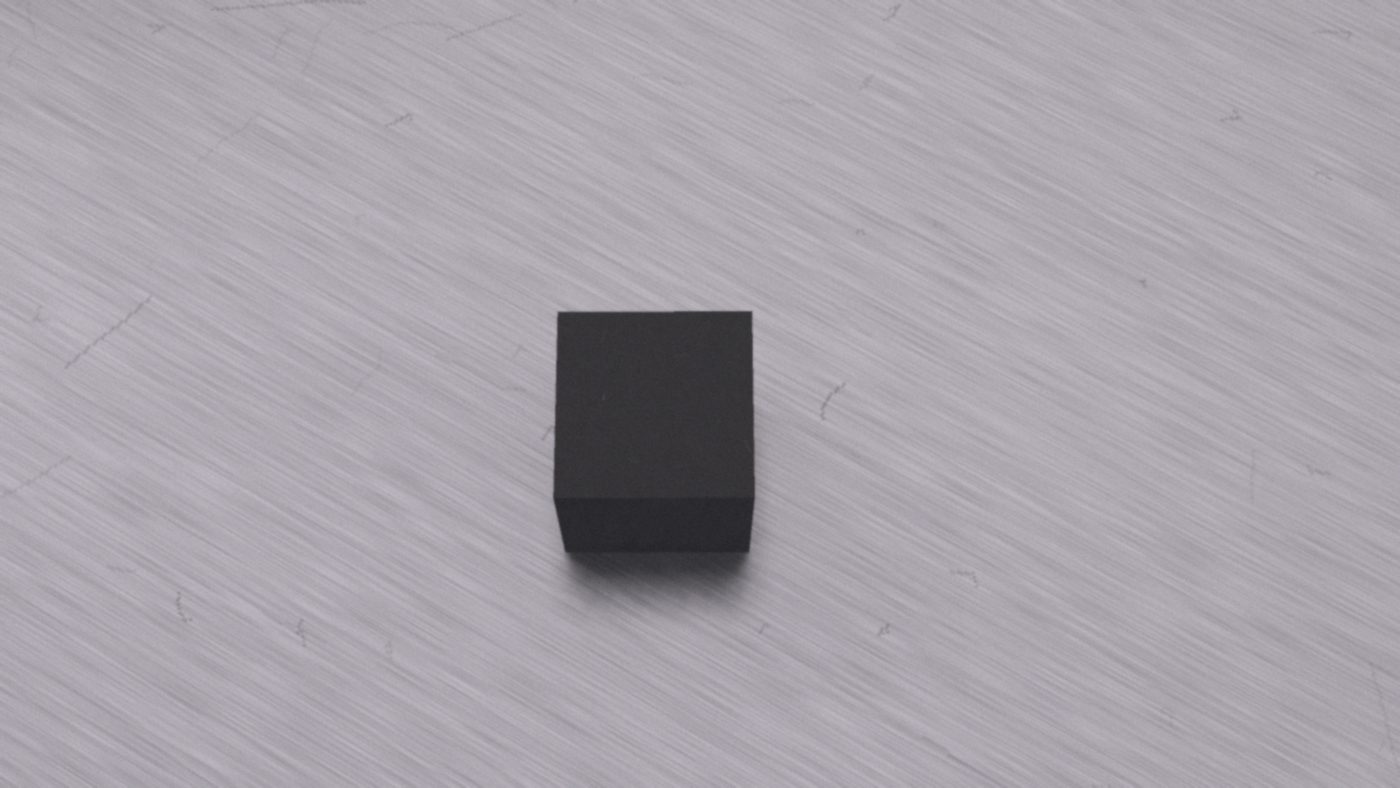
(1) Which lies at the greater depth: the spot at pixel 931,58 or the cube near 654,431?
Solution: the spot at pixel 931,58
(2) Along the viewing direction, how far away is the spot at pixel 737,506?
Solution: ~34.8 cm
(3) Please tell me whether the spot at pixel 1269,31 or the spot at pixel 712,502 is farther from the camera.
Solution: the spot at pixel 1269,31
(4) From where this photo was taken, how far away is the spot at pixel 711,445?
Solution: ~34.6 cm
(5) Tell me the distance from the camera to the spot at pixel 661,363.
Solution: ~35.1 cm
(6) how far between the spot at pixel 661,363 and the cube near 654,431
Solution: ~1.3 cm
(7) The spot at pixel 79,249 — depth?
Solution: ~39.7 cm
